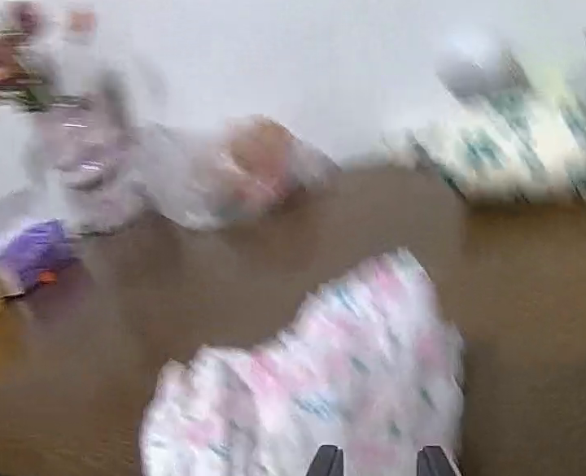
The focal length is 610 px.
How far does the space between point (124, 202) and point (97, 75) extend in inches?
9.43

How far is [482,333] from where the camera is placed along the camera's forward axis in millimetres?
299

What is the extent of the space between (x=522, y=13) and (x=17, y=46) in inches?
29.23

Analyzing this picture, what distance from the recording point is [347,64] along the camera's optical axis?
0.752 meters

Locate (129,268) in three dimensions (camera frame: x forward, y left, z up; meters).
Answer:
(0.719, 0.198, -0.032)

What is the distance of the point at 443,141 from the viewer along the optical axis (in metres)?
0.469

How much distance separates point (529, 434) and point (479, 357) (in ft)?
0.211

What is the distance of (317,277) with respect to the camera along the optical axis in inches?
18.02

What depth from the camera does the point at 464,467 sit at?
0.714ft

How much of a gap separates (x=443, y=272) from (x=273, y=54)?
1.702ft

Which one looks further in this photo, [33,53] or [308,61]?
[33,53]

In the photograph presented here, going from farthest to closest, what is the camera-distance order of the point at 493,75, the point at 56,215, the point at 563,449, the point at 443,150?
1. the point at 56,215
2. the point at 493,75
3. the point at 443,150
4. the point at 563,449

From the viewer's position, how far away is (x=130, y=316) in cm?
55.0

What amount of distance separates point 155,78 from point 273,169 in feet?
1.176

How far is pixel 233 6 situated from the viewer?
31.90 inches

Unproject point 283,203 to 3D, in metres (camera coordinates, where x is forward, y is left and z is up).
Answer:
(0.700, 0.011, 0.040)

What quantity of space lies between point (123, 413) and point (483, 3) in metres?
0.549

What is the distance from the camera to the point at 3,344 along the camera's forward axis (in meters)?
0.653

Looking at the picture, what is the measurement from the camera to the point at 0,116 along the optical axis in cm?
129.5

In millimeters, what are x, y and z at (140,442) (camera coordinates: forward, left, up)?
(331, 91, -115)

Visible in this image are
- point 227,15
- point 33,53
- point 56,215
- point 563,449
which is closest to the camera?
point 563,449

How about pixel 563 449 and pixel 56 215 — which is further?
pixel 56 215

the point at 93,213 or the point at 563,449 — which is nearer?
the point at 563,449
